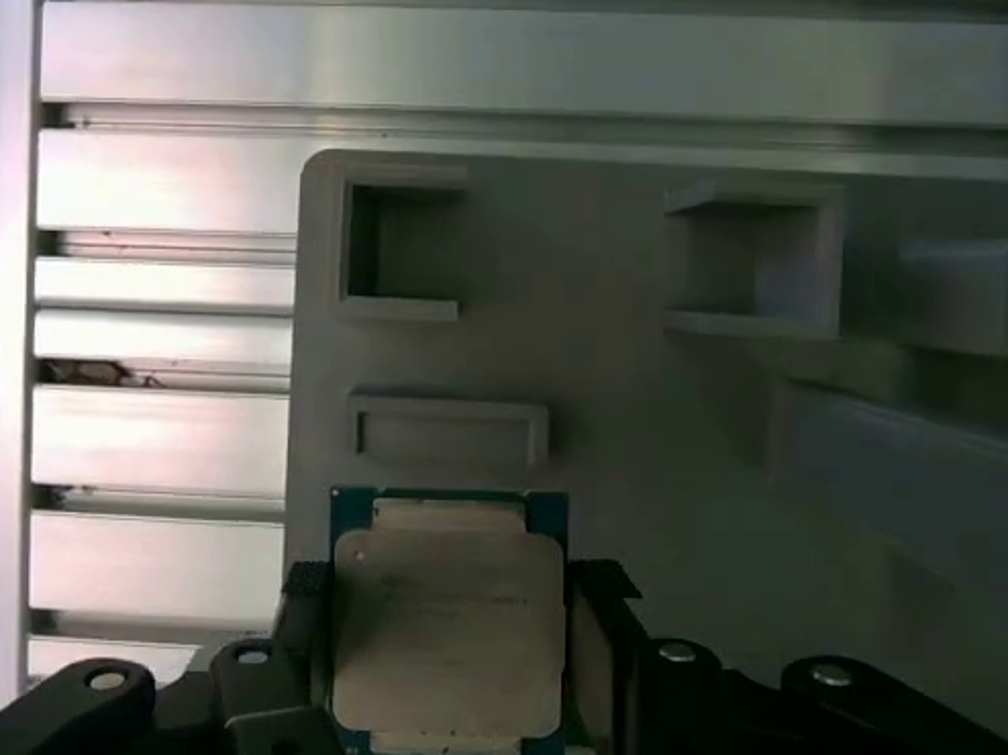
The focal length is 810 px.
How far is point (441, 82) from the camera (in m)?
0.244
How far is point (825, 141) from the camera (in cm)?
24.0
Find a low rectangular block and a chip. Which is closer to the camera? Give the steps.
Low rectangular block: pixel (449, 429), depth ~ 22.8 cm
Chip: pixel (449, 631), depth ~ 14.9 cm
Compare the depths: 14.9 < 22.8
Closer to the camera: chip
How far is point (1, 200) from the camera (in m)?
0.250
